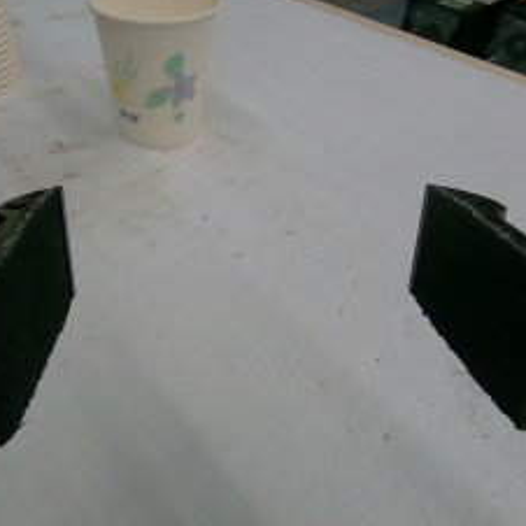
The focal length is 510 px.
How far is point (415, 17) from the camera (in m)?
1.456
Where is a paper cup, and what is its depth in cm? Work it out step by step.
Pixel: (136, 3)
Edge pixels: (105, 64), (208, 64)
Span in pixels = 208 - 105 = 103 px
True span: about 5.7 cm
Distance = focal length * true span / span in pixels = 510 * 5.7 / 103 = 28.2 cm
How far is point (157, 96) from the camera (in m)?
0.282
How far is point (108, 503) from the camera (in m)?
0.161
